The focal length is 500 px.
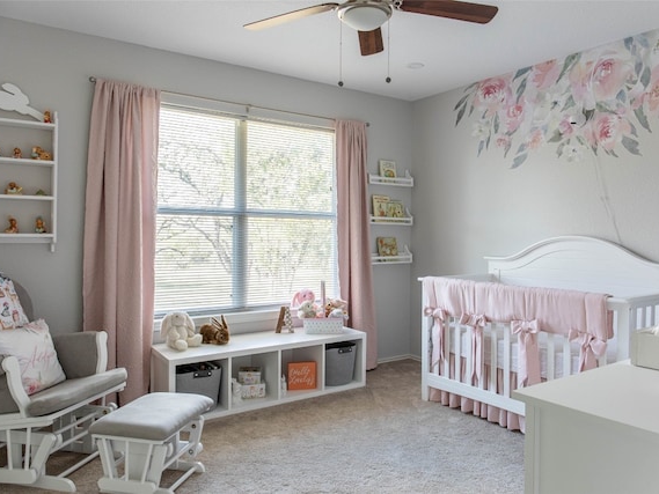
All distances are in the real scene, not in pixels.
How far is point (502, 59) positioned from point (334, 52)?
1.19 metres

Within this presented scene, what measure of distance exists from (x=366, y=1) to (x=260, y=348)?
2.15 metres

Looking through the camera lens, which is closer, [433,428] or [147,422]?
[147,422]

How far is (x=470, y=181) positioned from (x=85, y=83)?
2.91 metres

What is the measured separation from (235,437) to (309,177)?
2.10 metres

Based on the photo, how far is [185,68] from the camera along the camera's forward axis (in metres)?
3.46

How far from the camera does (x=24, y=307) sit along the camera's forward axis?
277 centimetres

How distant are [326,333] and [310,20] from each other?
2101 mm

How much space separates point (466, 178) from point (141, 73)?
260cm

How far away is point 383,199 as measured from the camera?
445cm

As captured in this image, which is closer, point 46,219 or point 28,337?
point 28,337

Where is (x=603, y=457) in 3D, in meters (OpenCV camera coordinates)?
(0.63, 0.48, 1.14)

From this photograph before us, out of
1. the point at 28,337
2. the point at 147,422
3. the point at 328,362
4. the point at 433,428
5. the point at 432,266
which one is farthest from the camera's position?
the point at 432,266

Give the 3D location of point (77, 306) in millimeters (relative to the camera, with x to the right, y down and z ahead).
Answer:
(-1555, 364, 3104)

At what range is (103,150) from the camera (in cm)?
311

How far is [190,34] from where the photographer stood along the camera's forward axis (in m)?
3.10

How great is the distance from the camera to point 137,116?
322 cm

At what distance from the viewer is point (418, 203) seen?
182 inches

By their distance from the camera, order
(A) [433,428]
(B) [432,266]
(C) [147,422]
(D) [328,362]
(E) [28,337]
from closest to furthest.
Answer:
(C) [147,422] → (E) [28,337] → (A) [433,428] → (D) [328,362] → (B) [432,266]

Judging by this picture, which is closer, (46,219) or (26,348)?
(26,348)

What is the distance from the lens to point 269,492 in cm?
222

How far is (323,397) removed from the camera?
11.6 feet

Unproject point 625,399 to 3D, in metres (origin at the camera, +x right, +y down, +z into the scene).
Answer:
(0.71, 0.36, 1.18)
